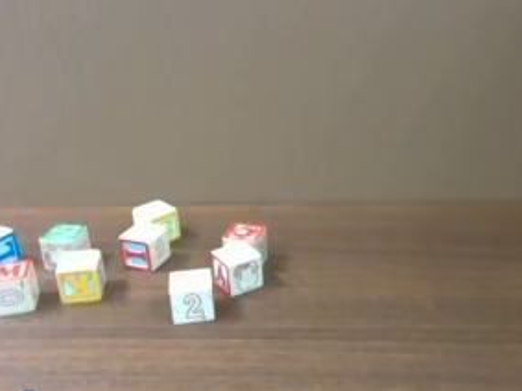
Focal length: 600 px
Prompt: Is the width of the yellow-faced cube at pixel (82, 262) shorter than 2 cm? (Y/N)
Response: N

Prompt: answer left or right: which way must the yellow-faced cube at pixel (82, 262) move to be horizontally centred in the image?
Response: right

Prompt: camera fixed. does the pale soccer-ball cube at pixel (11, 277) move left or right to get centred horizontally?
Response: right

